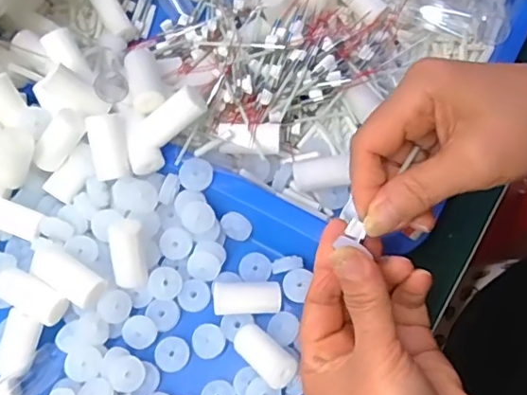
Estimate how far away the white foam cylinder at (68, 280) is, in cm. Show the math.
Opposite edges: (35, 249), (100, 296)
True size ~ 4.9 cm
Size in pixels = sqrt((100 - 35)**2 + (296 - 249)**2) = 80 px
Focal length ~ 530 px
Depth = focal length * true size / size in pixels = 530 * 4.9 / 80 = 32.5 cm
